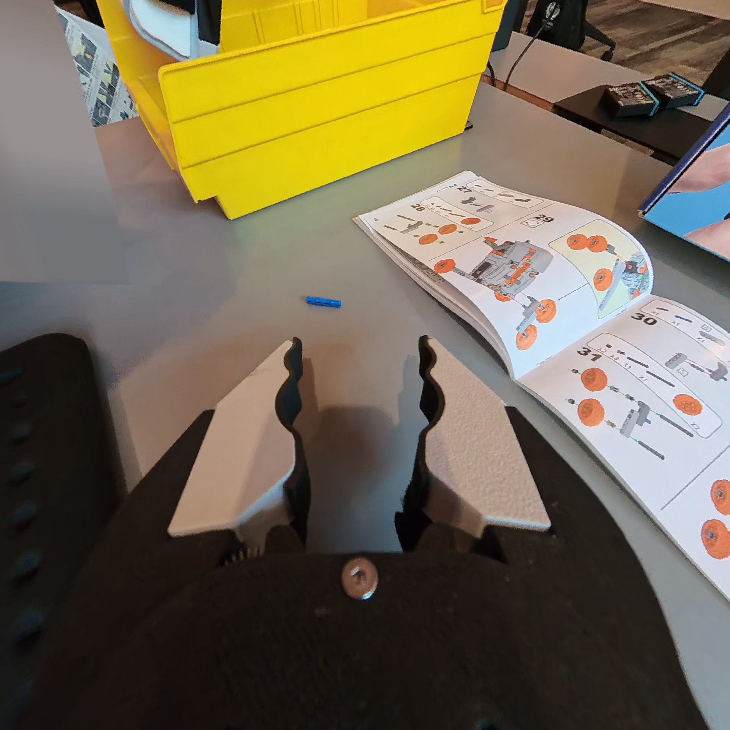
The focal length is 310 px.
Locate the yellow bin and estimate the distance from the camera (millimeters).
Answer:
[316,118], 235 millimeters

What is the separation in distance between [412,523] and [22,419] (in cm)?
20.0

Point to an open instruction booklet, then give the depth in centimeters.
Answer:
(553,316), 18.1 centimeters

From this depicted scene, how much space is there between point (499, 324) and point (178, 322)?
20.7 centimetres

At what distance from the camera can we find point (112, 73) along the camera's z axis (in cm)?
99.3

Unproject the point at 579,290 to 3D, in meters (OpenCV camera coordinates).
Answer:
(0.131, -0.045, 0.186)

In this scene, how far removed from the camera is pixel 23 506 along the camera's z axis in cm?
13.2

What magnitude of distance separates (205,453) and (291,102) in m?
0.252

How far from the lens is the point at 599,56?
2317 mm

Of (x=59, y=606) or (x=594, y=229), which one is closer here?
(x=59, y=606)

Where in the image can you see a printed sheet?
(99, 91)

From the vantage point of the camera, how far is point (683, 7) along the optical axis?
2878 millimetres

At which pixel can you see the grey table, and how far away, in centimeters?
[276, 256], 24.0 centimeters

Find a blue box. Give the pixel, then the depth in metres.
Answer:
(703, 189), 0.193 metres

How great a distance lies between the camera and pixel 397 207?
26.4 cm

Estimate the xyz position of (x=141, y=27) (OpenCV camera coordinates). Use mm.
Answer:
(-170, -256, 233)

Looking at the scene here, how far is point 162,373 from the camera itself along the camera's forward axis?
0.190 metres

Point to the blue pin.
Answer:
[323, 302]

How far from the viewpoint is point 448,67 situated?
0.261m

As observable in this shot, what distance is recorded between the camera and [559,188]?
0.275 meters

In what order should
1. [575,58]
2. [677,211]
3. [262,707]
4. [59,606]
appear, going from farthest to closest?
[575,58]
[677,211]
[59,606]
[262,707]

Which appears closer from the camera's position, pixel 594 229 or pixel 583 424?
pixel 583 424

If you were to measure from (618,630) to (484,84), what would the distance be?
0.542 meters
